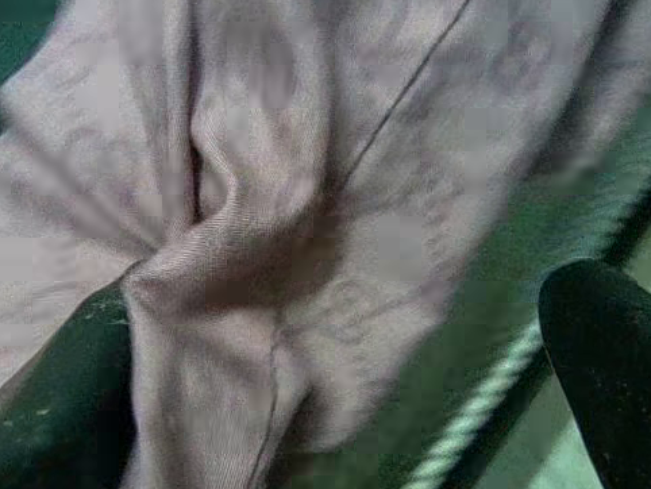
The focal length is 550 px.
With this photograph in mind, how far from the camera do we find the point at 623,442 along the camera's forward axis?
74 mm

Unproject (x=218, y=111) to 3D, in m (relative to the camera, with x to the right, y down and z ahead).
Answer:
(-0.017, -0.021, 0.088)

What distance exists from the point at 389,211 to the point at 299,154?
0.025 meters

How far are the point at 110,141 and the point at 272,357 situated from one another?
0.164 ft

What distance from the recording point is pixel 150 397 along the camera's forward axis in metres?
0.070

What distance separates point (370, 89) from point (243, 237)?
33 millimetres

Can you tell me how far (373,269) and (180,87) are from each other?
4.8cm

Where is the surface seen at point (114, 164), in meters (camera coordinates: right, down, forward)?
(-0.039, -0.015, 0.102)

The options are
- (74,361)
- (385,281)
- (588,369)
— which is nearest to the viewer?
(74,361)

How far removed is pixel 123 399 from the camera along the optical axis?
0.067 meters

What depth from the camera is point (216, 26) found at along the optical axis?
0.092m

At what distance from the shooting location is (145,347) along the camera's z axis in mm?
71

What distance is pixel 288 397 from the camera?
89 mm

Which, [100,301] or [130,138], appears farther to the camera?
[130,138]

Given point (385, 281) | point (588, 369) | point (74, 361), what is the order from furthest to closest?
point (385, 281), point (588, 369), point (74, 361)

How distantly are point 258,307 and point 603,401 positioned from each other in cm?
5.6

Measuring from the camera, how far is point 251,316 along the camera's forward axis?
9.2 centimetres

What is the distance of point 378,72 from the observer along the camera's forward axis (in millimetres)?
91

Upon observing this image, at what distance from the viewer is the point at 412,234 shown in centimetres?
10.6

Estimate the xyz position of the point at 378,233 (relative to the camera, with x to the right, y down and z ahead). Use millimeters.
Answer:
(10, -2, 105)

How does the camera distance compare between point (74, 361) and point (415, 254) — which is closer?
point (74, 361)

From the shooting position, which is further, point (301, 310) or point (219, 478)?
point (301, 310)
